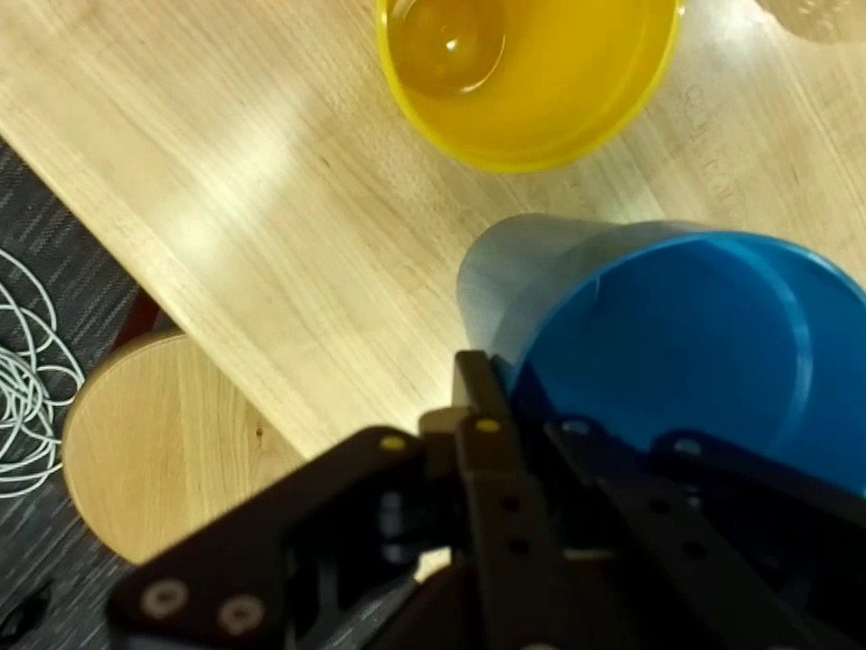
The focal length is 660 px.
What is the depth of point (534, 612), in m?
0.073
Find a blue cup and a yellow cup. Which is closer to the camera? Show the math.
Blue cup: pixel (669, 326), depth ≈ 21.7 cm
Yellow cup: pixel (521, 75), depth ≈ 27.4 cm
Comparison: 21.7 < 27.4
Answer: blue cup
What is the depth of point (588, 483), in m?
0.106
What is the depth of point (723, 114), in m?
0.326
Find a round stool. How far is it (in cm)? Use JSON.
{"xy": [172, 448], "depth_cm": 72.3}
